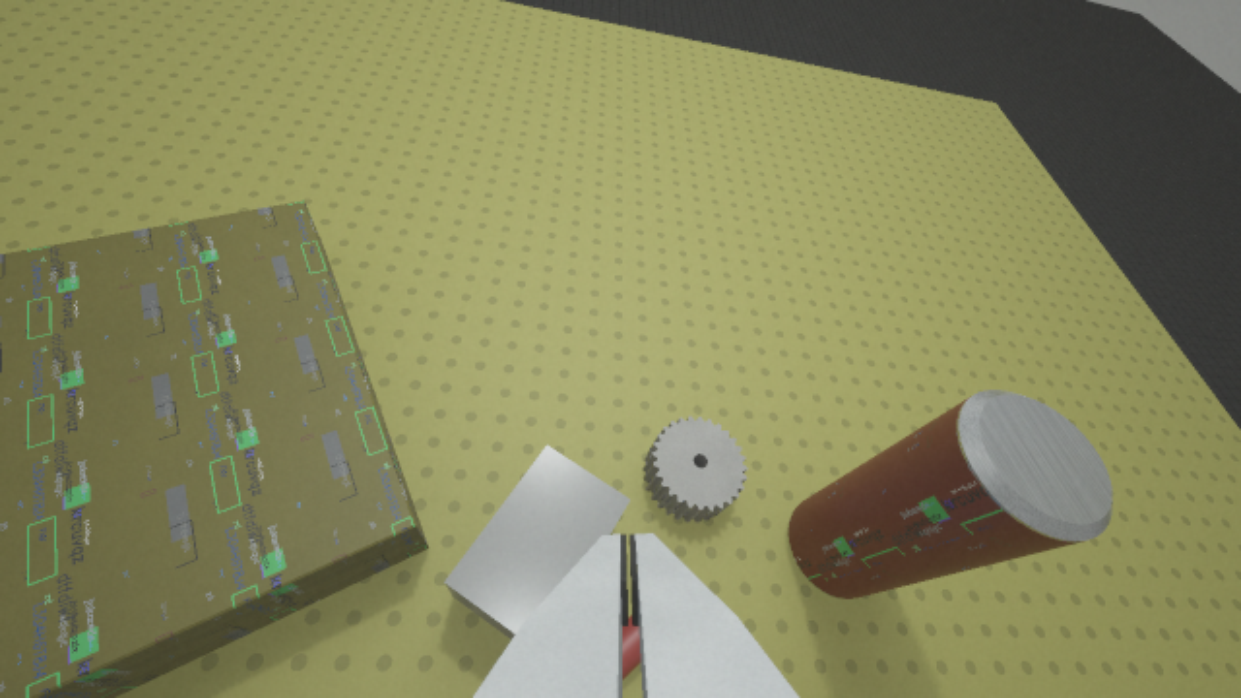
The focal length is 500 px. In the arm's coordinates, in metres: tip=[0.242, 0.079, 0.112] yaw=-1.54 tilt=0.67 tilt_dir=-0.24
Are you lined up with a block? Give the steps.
Block: pixel (534, 541)
Where the gripper would land, going straight down: (585, 599)
Error right in the image ≈ -0.026 m
Error up in the image ≈ 0.017 m
Image right, in the arm's axes = (cos(yaw), sin(yaw)) = (cos(-1.54), sin(-1.54)) = (0.031, -1.000)
Image up, in the arm's axes = (-sin(yaw), cos(yaw)) = (1.000, 0.031)
Move = error right × image right + error up × image up = -0.026 × (0.031, -1.000) + 0.017 × (1.000, 0.031) = (0.016, 0.027) m
Goal = tip + move = (0.242, 0.079) + (0.016, 0.027) = (0.258, 0.106) m
Distance to move = √(0.016² + 0.027²) = 0.031 m
Lined up (within 0.02 m)? 0.031 ≥ 0.02, so no
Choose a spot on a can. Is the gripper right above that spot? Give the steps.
Can: pixel (954, 499)
Where the gripper would land, going straight down: (585, 599)
Error right in the image ≈ 0.111 m
Error up in the image ≈ 0.016 m
Image right, in the arm's axes = (cos(yaw), sin(yaw)) = (cos(-1.54), sin(-1.54)) = (0.031, -1.000)
Image up, in the arm's axes = (-sin(yaw), cos(yaw)) = (1.000, 0.031)
Move = error right × image right + error up × image up = 0.111 × (0.031, -1.000) + 0.016 × (1.000, 0.031) = (0.019, -0.111) m
Goal = tip + move = (0.242, 0.079) + (0.019, -0.111) = (0.261, -0.032) m
Distance to move = √(0.019² + (-0.111)²) = 0.113 m
Lined up (within 0.02 m)? 0.113 ≥ 0.02, so no
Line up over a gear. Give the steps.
Gear: pixel (687, 481)
Where the gripper would land, going straight down: (585, 599)
Error right in the image ≈ 0.049 m
Error up in the image ≈ 0.052 m
Image right, in the arm's axes = (cos(yaw), sin(yaw)) = (cos(-1.54), sin(-1.54)) = (0.031, -1.000)
Image up, in the arm's axes = (-sin(yaw), cos(yaw)) = (1.000, 0.031)
Move = error right × image right + error up × image up = 0.049 × (0.031, -1.000) + 0.052 × (1.000, 0.031) = (0.054, -0.047) m
Goal = tip + move = (0.242, 0.079) + (0.054, -0.047) = (0.296, 0.032) m
Distance to move = √(0.054² + (-0.047)²) = 0.072 m
Lined up before moving (within 0.02 m)? 0.072 ≥ 0.02, so no
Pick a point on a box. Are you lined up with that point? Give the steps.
Box: pixel (181, 448)
Where the gripper would land, going straight down: (585, 599)
Error right in the image ≈ -0.170 m
Error up in the image ≈ 0.050 m
Image right, in the arm's axes = (cos(yaw), sin(yaw)) = (cos(-1.54), sin(-1.54)) = (0.031, -1.000)
Image up, in the arm's axes = (-sin(yaw), cos(yaw)) = (1.000, 0.031)
Move = error right × image right + error up × image up = -0.170 × (0.031, -1.000) + 0.050 × (1.000, 0.031) = (0.045, 0.172) m
Goal = tip + move = (0.242, 0.079) + (0.045, 0.172) = (0.287, 0.251) m
Distance to move = √(0.045² + 0.172²) = 0.178 m
Lined up (within 0.02 m)? 0.178 ≥ 0.02, so no
